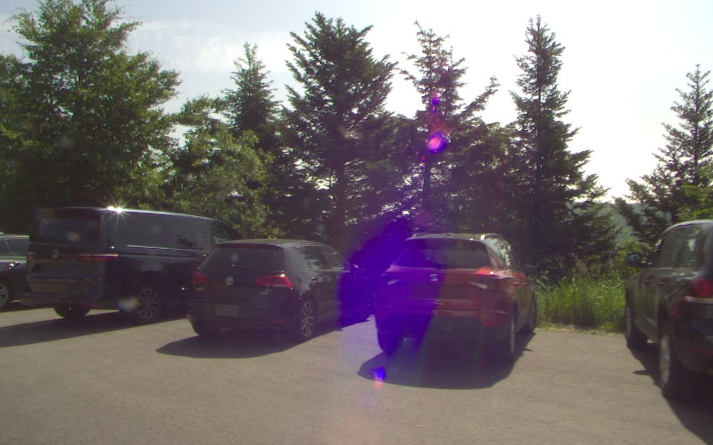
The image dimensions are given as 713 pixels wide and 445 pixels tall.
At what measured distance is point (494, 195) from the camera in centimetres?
1694

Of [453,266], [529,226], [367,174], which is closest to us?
[453,266]

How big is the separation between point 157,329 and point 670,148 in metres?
16.1

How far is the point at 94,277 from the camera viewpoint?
8823 mm

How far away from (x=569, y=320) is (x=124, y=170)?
15.1 meters

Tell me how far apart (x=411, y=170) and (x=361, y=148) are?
63.8 inches

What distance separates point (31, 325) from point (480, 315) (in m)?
7.32

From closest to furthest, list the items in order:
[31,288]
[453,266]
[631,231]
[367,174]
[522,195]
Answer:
[453,266] < [31,288] < [367,174] < [522,195] < [631,231]

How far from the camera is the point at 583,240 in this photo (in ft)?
55.3

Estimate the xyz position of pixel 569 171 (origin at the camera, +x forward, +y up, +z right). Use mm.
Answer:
(17138, 1593, 6879)

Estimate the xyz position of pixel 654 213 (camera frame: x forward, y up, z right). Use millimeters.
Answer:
(17016, 291, 9691)

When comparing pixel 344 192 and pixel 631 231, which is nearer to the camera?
pixel 344 192

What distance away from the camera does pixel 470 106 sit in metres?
18.6

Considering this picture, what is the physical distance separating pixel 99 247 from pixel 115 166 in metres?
11.2

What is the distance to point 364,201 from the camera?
1512 cm

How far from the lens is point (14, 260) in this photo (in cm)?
1123

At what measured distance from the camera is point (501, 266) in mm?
6465

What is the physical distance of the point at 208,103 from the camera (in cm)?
2256

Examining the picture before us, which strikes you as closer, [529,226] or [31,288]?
[31,288]

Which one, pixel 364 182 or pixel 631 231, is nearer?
pixel 364 182

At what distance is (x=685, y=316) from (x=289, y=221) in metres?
13.3

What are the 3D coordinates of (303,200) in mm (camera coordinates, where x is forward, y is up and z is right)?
(14758, 562, -1392)

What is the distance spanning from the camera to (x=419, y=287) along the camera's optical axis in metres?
6.38
